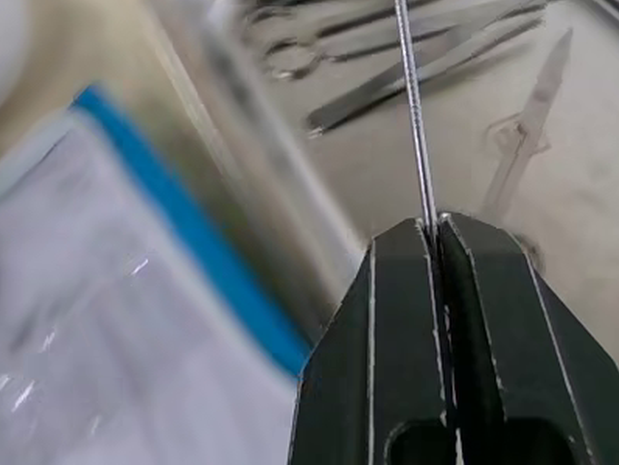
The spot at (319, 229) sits 205 mm from the camera.
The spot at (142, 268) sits 193 mm from the camera.
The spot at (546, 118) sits 228 mm from the camera.
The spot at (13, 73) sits 237 mm from the camera.
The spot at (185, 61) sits 249 mm from the camera.
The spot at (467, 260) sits 74 mm from the camera.
